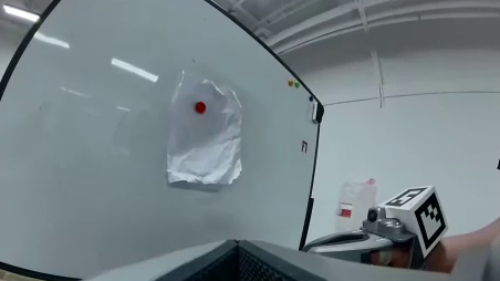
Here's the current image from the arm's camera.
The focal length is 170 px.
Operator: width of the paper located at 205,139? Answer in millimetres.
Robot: The paper located at 205,139: about 205 millimetres.
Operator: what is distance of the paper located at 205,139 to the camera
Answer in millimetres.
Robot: Close to 457 millimetres.
